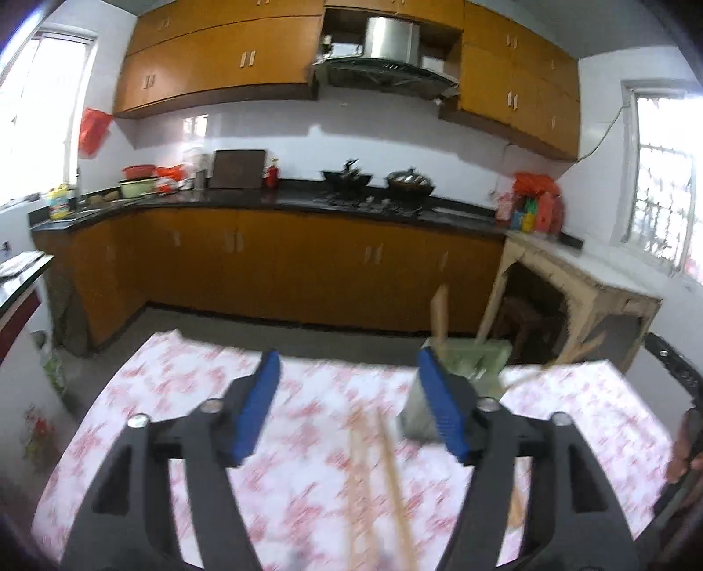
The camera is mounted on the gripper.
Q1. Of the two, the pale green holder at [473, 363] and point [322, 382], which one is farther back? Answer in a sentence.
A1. It would be point [322, 382].

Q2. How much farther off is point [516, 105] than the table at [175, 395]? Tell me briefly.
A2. Roughly 90.0 centimeters farther from the camera.

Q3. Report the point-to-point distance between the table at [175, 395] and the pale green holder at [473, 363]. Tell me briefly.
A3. Looks like 45.6 centimeters.

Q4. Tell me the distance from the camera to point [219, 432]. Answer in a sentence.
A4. It's roughly 6.9 centimeters from the lens.

